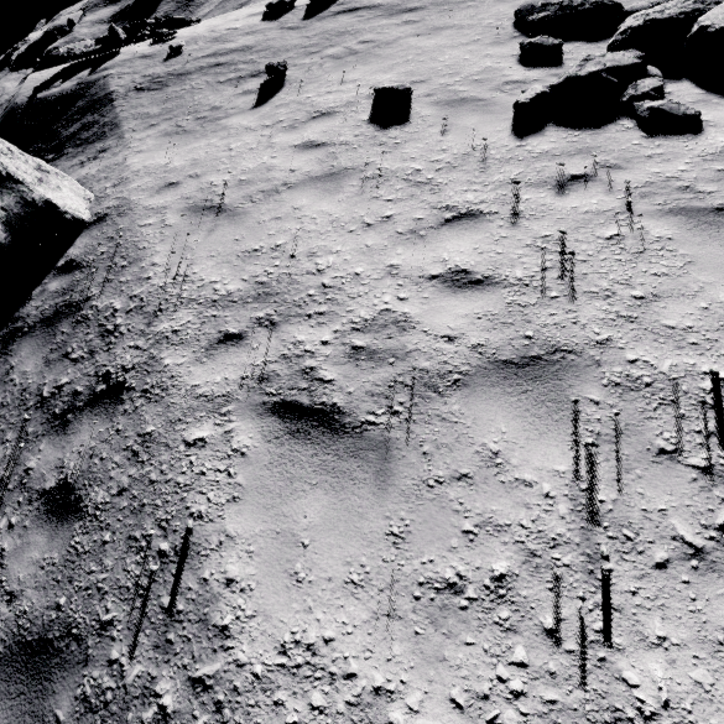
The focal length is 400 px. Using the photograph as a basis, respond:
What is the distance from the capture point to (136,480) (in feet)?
10.6

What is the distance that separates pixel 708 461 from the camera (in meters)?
2.50

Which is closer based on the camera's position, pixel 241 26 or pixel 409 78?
pixel 409 78

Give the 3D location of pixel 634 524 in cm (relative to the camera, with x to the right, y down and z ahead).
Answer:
(165, 98, 236)

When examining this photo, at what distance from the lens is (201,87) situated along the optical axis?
10.1m

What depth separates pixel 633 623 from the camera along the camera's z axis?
6.81ft

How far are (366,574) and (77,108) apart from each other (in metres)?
16.5

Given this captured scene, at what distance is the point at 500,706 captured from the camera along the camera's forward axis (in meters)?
1.95

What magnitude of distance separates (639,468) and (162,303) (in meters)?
4.71

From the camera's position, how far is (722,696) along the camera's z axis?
186 cm

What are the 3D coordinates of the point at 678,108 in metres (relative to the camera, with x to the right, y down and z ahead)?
(3.78, -3.01, 4.82)

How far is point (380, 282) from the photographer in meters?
4.06

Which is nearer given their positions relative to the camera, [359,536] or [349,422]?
[359,536]

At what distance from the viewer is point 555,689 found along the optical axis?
1.96 meters

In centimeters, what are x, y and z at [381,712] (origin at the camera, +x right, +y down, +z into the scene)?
(10, 183, 201)

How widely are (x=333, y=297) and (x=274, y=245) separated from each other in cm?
136

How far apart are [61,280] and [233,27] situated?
12102 millimetres

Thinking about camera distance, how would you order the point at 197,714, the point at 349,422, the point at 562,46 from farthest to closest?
the point at 562,46
the point at 349,422
the point at 197,714

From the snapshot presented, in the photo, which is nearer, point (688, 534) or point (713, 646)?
point (713, 646)

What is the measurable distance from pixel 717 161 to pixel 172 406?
19.9 feet

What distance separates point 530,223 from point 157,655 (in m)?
4.84

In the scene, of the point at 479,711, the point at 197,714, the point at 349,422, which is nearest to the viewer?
the point at 479,711

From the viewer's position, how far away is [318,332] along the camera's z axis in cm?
377
